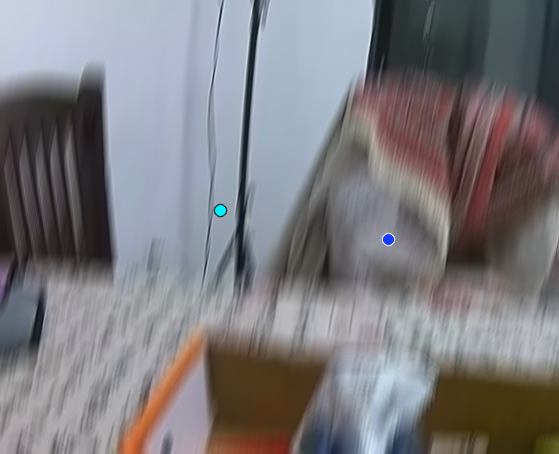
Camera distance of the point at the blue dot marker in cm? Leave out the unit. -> 102.5
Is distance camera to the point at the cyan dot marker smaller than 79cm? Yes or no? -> no
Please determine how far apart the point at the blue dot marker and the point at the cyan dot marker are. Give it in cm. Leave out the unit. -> 83.2
